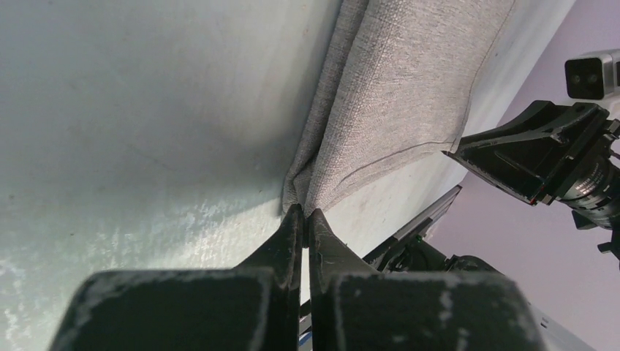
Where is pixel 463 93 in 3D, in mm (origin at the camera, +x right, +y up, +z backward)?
(135, 74, -277)

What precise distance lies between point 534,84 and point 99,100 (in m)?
0.769

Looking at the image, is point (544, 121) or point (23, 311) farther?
point (544, 121)

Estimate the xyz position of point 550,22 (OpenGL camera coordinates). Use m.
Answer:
(0.366, 0.237, -0.478)

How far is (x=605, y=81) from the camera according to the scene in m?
0.292

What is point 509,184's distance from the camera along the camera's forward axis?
290 millimetres

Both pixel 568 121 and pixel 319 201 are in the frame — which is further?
pixel 568 121

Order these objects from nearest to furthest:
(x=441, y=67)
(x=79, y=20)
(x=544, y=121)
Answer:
(x=79, y=20) < (x=441, y=67) < (x=544, y=121)

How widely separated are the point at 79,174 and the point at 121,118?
17mm

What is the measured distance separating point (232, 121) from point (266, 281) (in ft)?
0.259

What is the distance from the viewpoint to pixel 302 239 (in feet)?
0.331

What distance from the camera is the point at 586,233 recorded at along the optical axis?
64.1cm

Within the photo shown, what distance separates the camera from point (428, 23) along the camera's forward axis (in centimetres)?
15.8

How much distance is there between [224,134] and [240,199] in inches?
1.41

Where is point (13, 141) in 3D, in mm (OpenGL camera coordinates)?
(-61, 7, -64)

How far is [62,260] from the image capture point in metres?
0.086

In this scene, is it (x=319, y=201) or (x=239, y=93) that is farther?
(x=319, y=201)

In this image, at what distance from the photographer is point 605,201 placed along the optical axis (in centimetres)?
30.3

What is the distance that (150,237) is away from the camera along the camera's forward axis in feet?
0.349

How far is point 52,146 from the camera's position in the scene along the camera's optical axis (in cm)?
7.0

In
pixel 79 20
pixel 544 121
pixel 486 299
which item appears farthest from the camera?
pixel 544 121

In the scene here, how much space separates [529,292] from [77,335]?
0.912 meters

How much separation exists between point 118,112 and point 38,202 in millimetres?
28
